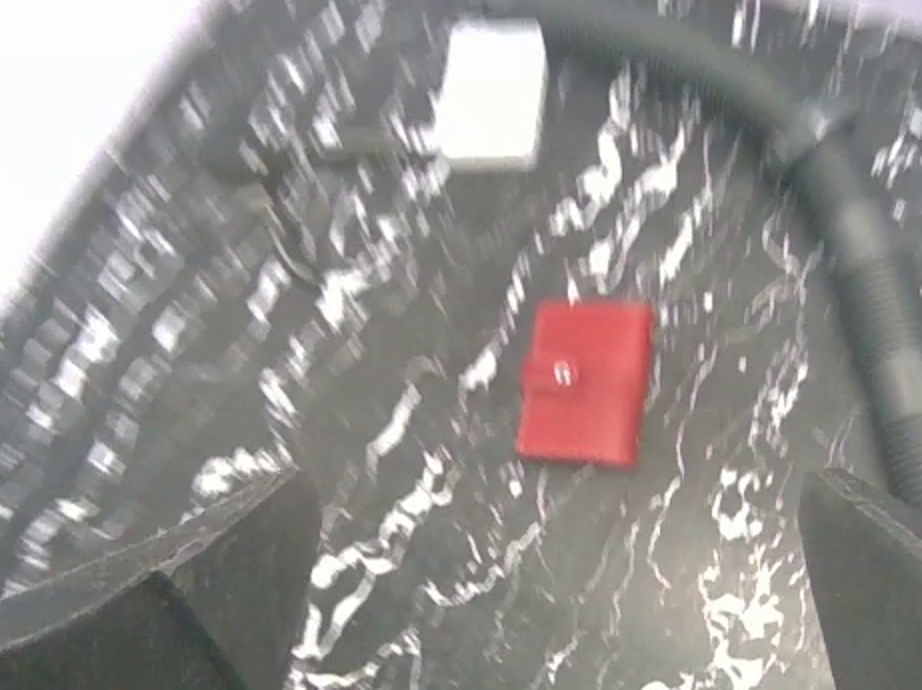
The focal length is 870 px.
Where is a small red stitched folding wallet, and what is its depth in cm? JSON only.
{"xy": [589, 359], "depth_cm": 54.7}
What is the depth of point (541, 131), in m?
0.638
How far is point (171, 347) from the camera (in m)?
0.624
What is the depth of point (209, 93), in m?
0.706
